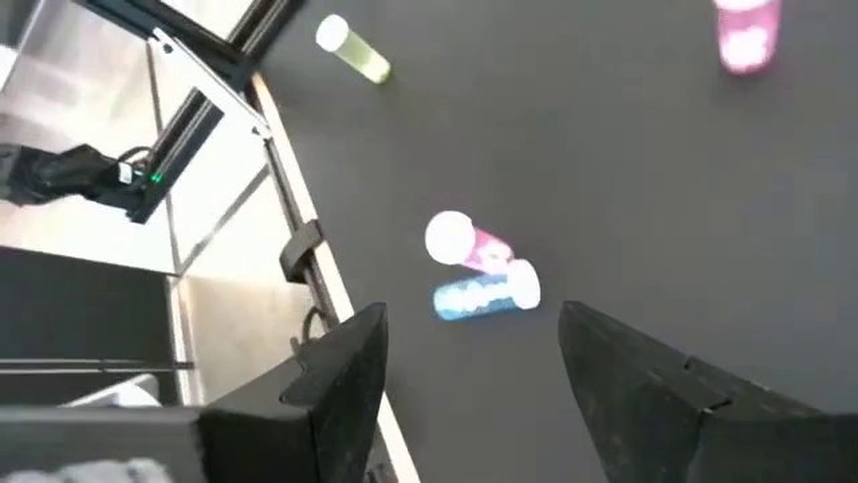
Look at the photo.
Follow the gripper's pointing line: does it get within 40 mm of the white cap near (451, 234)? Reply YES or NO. YES.
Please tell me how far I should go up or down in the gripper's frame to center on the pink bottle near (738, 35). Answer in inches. 3.0 in up.
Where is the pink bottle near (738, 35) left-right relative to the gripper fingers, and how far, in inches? 5.1 in right.
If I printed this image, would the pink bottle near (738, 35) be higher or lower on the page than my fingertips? Higher.
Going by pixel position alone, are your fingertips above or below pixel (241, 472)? Above.
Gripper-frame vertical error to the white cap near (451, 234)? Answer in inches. 0.8 in down.
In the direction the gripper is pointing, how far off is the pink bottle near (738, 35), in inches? Approx. 4.8 in.
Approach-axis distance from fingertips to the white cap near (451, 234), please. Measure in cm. Approx. 12.3 cm.
